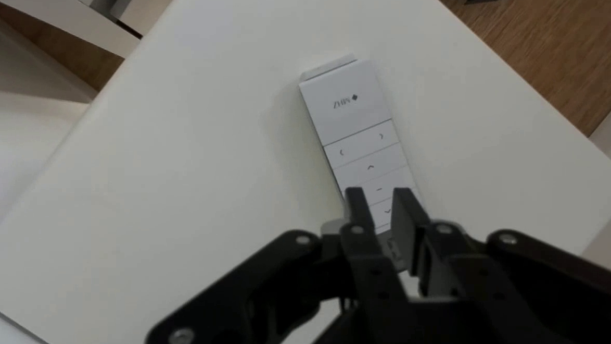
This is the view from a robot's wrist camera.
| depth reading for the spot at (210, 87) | 0.220 m |
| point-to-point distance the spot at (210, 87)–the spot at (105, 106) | 0.060 m |
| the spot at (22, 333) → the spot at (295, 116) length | 0.210 m |
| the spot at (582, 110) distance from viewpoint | 0.871 m |
